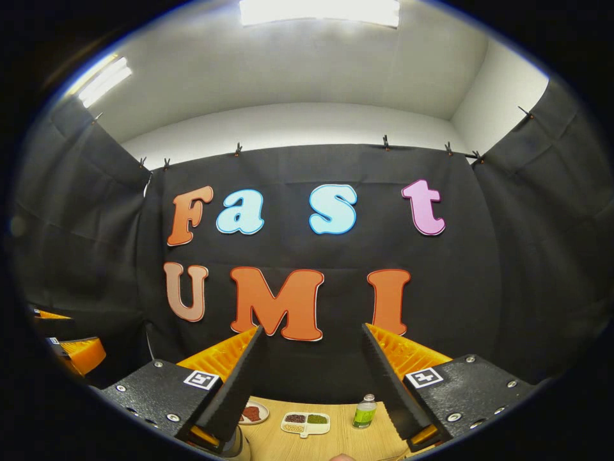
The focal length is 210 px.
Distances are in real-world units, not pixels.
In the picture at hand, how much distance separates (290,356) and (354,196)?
2.480 feet

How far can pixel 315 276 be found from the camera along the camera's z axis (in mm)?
710

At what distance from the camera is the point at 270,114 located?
2001 millimetres

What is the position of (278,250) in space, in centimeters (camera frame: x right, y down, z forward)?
(-10.7, 8.3, 76.5)

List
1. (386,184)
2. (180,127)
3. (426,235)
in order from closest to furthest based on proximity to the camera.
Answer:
(426,235) → (386,184) → (180,127)

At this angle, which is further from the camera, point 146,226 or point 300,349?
point 146,226

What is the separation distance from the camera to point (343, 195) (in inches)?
32.65

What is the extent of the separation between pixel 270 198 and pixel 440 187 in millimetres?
798

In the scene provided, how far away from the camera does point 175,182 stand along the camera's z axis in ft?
3.13

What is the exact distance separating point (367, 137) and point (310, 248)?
1665 millimetres

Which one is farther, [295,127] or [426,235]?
[295,127]

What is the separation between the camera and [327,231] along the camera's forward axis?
772mm

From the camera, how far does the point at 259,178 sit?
91.0 centimetres

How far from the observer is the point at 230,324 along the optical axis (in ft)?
2.26

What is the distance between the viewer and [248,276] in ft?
2.42

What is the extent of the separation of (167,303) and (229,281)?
391 millimetres

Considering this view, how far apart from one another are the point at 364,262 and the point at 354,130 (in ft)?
5.80

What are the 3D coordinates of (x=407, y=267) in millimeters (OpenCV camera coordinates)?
(371, 154, 687)

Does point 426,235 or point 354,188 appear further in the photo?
point 354,188

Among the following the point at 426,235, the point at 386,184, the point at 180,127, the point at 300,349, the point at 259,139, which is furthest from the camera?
the point at 180,127

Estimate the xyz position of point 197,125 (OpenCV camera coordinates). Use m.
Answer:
(-1.427, -1.550, 2.066)

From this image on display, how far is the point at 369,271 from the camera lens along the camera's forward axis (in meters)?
0.70

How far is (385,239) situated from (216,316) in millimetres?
755
